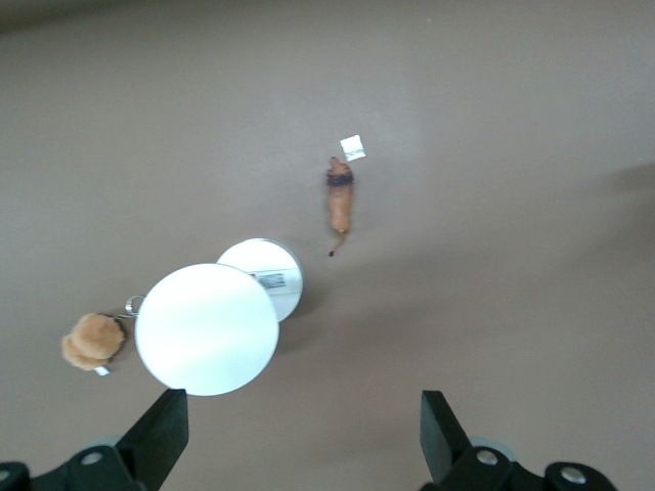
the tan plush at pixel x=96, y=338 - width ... 0.077 meters
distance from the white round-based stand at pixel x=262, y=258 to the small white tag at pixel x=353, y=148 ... 0.192 meters
